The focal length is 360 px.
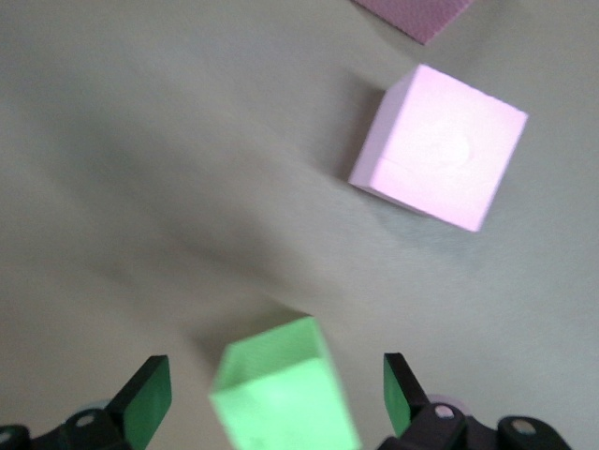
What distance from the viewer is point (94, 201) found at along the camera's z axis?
22.7 cm

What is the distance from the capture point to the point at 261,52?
221mm

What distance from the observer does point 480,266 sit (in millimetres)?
245

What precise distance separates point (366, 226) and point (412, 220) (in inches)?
1.21

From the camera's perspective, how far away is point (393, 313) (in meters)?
0.246

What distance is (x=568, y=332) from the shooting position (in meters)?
0.254

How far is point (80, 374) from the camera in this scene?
240mm

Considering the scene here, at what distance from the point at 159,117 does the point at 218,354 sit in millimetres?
158

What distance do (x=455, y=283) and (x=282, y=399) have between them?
0.139 meters

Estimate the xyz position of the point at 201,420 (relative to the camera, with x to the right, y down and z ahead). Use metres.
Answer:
(-0.069, 0.133, 0.248)

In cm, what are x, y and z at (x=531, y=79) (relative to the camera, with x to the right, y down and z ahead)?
(14.8, -9.5, 23.2)

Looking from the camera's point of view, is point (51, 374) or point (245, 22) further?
point (51, 374)

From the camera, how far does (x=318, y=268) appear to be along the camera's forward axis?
0.784 feet

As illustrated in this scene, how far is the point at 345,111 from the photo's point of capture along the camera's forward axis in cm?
22.8

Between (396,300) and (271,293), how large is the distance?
0.275 ft

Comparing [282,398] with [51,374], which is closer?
[282,398]

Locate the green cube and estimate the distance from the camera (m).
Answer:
(282, 389), 0.182 m

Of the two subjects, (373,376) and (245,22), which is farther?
(373,376)
